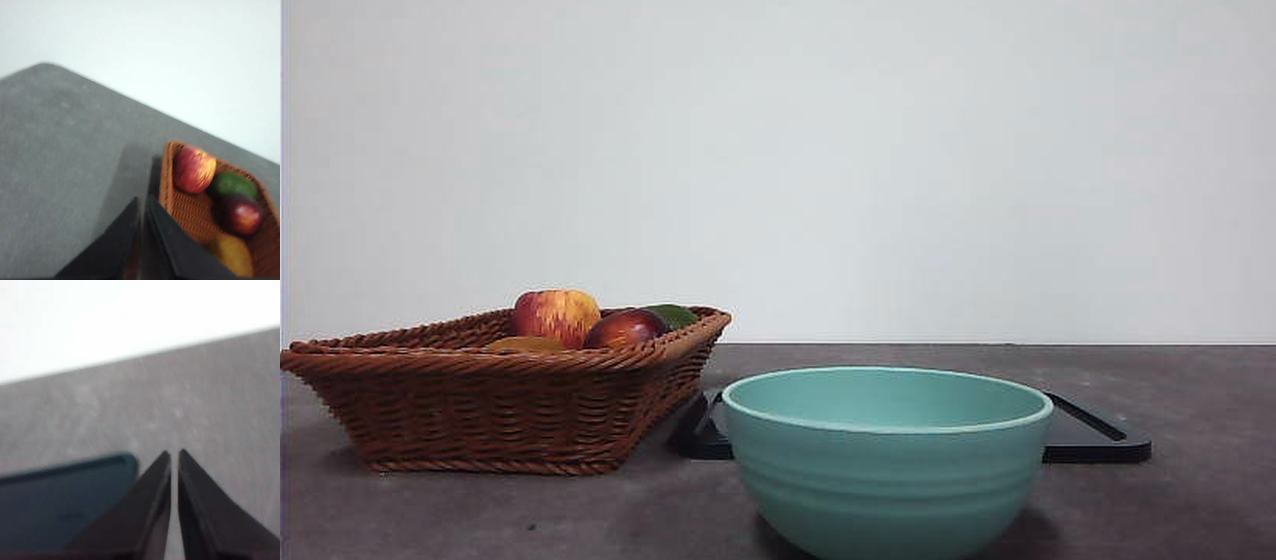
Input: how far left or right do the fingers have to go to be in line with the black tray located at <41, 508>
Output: From here, 15.0 centimetres left.
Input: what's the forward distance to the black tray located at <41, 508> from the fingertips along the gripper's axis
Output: Close to 20.1 centimetres.
